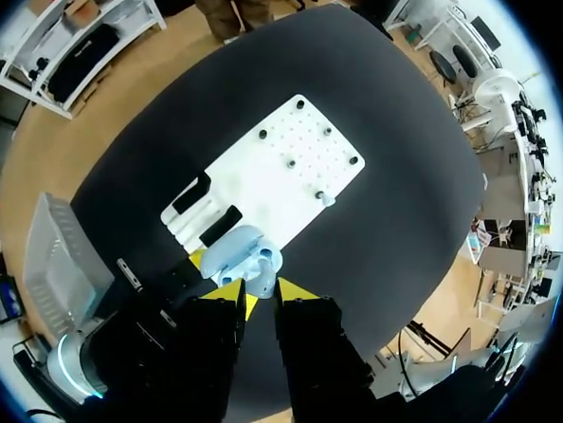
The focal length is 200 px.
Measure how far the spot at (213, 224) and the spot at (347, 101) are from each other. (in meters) 0.302 m
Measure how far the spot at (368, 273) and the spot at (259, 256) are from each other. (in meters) 0.253 m
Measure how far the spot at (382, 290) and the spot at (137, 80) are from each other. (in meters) 1.747 m
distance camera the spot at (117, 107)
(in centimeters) 92.0 cm
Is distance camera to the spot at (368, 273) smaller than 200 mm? no
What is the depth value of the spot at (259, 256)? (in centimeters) 13.0 cm
